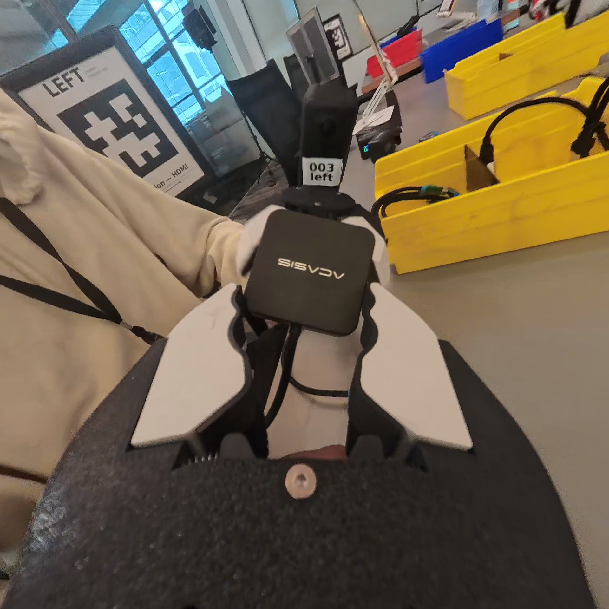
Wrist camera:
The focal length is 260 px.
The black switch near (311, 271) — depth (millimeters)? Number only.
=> 134
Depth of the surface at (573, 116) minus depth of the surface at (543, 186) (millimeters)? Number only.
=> 102
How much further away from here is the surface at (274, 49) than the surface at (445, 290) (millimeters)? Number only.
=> 3772
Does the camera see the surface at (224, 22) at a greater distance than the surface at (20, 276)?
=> yes
